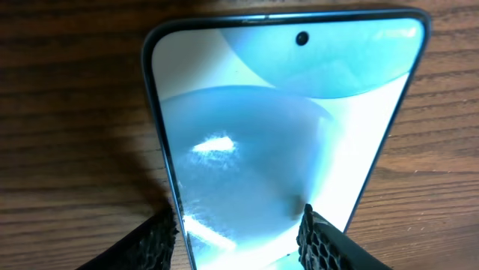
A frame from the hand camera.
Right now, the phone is 2.2 inches from the gripper tips.
